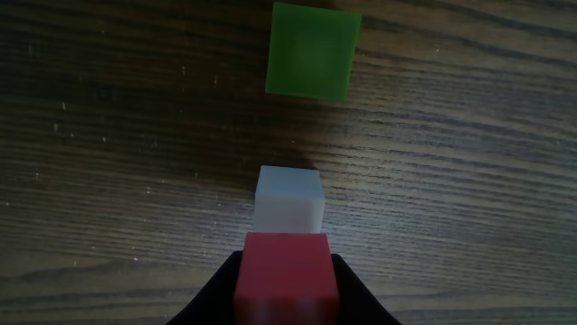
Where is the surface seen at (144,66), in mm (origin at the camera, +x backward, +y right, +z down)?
(-115, -54, -38)

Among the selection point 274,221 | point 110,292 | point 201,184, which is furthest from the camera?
point 110,292

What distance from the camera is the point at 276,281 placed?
75 millimetres

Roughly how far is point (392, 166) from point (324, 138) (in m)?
0.034

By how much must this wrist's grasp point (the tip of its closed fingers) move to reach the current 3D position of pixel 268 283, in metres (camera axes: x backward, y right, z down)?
(0.022, -0.004, -0.005)

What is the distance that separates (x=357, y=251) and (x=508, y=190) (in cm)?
7.5

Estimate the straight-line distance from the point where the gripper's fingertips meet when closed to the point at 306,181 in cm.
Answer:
3.7

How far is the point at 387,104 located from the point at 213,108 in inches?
2.82

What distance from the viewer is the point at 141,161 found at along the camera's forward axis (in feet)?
0.427

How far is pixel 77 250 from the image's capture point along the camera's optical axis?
5.87 inches

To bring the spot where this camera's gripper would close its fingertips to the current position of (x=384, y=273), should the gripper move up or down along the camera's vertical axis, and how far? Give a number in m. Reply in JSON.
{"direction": "down", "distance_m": 0.022}

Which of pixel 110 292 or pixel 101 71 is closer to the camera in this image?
pixel 101 71

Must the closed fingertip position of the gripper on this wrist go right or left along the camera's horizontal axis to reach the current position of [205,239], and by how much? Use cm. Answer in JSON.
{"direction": "left", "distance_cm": 3.9}

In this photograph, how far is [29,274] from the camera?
155 millimetres

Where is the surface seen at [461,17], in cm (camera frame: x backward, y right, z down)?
(-10.7, 6.6, -5.4)

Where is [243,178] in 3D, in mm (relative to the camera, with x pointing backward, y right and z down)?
(-133, -17, 7)

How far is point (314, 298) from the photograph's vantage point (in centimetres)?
7.1

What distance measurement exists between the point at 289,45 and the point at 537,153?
12.2 centimetres

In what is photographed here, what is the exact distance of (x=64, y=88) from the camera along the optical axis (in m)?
0.118

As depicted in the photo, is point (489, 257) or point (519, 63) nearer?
point (519, 63)

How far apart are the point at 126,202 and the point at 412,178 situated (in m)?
0.133

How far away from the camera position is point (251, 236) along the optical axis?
0.092 meters

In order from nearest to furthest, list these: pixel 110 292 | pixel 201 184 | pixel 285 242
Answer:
pixel 285 242 → pixel 201 184 → pixel 110 292

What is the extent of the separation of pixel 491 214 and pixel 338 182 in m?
0.076

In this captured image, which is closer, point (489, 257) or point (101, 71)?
point (101, 71)

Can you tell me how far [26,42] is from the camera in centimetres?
11.2

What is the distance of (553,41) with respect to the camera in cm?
11.0
